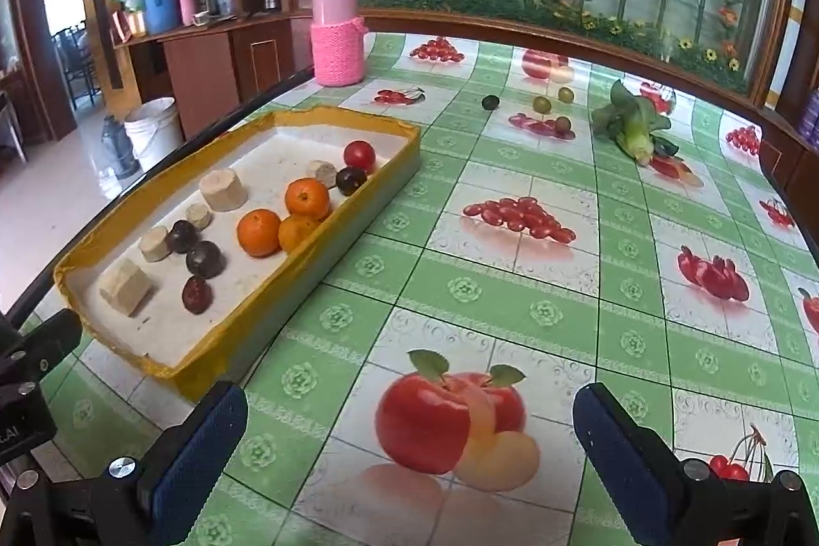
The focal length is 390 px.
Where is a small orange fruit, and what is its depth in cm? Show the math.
Location: (294, 228)
Opposite edges: (279, 243), (308, 215)
Size in the image = sqrt((308 - 279)**2 + (243 - 215)**2) = 40 px
True size ~ 2.8 cm
Depth = focal length * true size / size in the image = 390 * 2.8 / 40 = 27.3 cm
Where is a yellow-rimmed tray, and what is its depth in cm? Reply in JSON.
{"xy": [251, 324], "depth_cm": 19.4}
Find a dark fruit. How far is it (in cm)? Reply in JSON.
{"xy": [205, 260], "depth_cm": 25.4}
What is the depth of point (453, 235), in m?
0.30
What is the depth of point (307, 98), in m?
0.50
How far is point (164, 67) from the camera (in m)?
1.65
